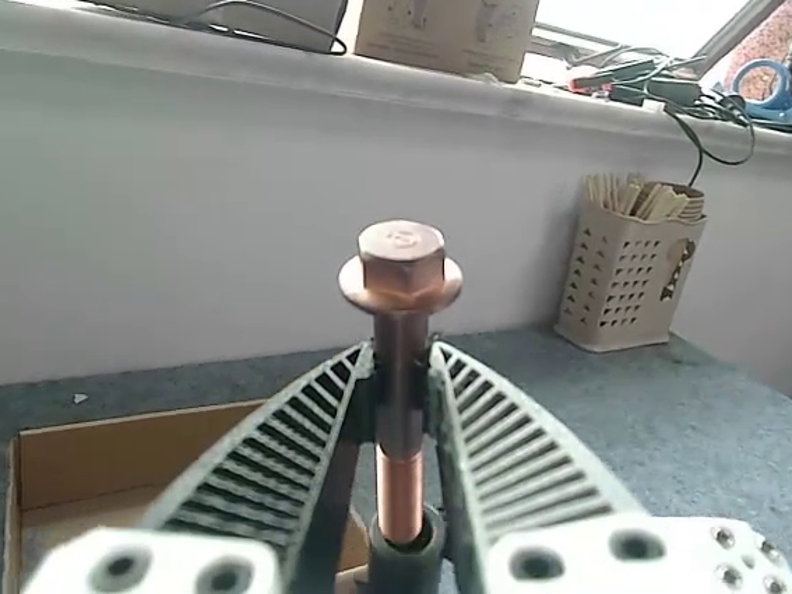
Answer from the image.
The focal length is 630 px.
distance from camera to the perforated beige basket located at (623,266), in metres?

0.659 m

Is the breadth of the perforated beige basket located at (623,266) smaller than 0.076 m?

no

